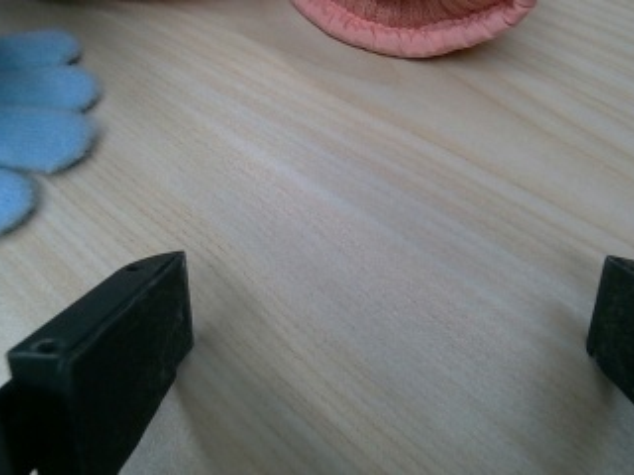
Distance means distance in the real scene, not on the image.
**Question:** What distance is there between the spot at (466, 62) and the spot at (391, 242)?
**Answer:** approximately 0.072 m

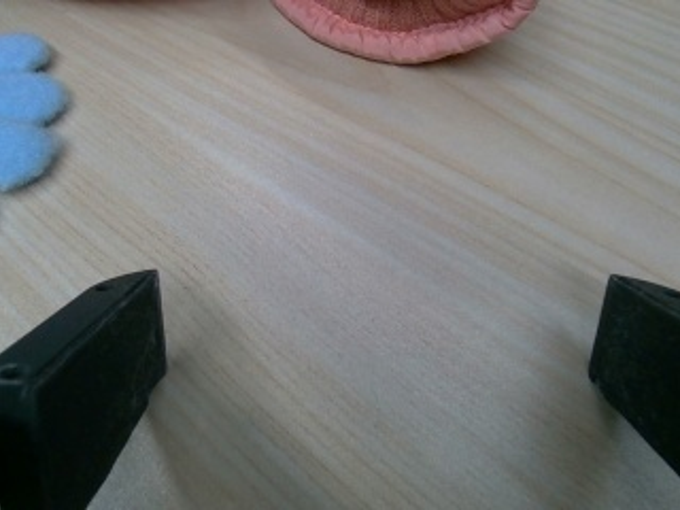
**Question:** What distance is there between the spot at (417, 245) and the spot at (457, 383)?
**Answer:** approximately 0.034 m

